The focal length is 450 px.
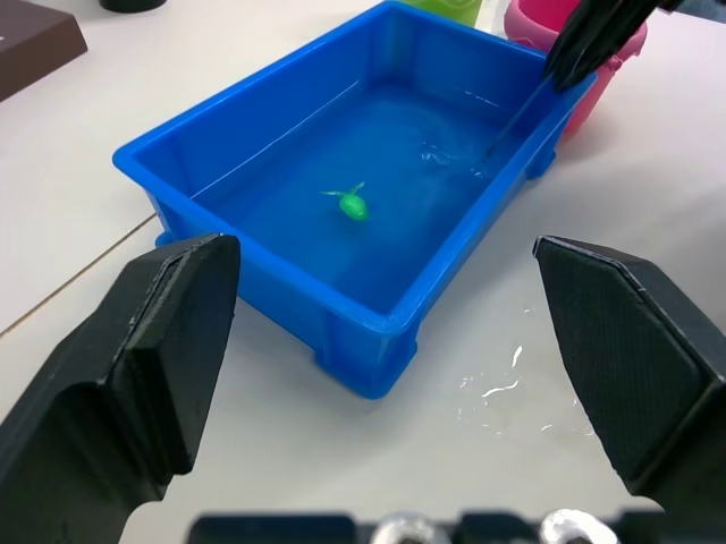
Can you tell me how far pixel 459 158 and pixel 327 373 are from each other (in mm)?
207

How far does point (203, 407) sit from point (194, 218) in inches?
6.55

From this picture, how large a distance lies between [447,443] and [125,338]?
212 millimetres

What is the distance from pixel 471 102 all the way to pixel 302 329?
26.1 cm

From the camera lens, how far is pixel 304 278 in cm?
20.0

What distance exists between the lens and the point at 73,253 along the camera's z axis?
0.296m

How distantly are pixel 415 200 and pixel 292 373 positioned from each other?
15.4 centimetres

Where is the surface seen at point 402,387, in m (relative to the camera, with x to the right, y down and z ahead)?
(0.022, 0.067, 0.253)

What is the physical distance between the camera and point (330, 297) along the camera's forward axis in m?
0.194

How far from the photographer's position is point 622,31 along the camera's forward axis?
25.0 cm

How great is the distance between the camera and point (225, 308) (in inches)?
3.39

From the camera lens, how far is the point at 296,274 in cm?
20.0

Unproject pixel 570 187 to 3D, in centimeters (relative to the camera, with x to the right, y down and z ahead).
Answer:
(16.7, -6.6, 35.8)

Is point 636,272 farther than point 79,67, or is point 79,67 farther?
point 79,67

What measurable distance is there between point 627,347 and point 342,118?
0.347 metres

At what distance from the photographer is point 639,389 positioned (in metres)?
0.066

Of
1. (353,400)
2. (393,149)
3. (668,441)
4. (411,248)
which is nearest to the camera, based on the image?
(668,441)

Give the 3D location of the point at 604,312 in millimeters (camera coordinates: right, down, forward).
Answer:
(41, 7, 74)

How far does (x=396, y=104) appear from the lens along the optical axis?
0.396 metres

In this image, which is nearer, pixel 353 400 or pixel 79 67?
pixel 353 400

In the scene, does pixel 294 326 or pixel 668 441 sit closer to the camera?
pixel 668 441

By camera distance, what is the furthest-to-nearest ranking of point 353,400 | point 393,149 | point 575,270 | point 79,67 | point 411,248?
1. point 79,67
2. point 393,149
3. point 411,248
4. point 353,400
5. point 575,270

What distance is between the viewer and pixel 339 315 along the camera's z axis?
0.625 feet
